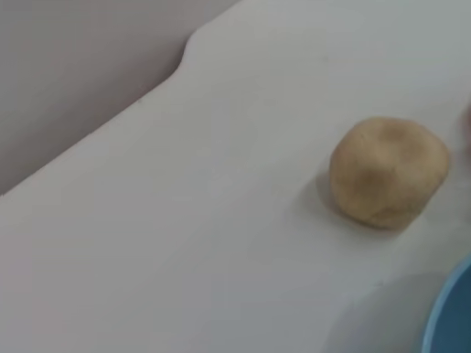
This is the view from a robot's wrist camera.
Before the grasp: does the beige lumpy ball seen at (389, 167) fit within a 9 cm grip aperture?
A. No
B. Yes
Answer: B
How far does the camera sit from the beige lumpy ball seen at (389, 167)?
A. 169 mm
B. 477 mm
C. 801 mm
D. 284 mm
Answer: D
